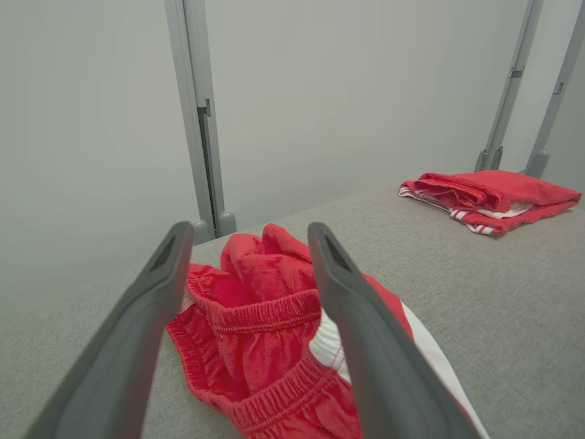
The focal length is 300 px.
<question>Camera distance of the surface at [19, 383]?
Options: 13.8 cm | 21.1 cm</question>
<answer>21.1 cm</answer>
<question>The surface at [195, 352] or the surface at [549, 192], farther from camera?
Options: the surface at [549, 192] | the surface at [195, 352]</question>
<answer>the surface at [549, 192]</answer>
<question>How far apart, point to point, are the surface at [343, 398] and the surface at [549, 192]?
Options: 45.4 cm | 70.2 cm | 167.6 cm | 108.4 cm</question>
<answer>45.4 cm</answer>
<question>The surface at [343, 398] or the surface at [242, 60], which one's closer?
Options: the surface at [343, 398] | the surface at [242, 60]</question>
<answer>the surface at [343, 398]</answer>
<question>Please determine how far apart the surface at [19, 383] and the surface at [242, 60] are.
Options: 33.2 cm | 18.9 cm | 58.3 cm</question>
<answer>58.3 cm</answer>
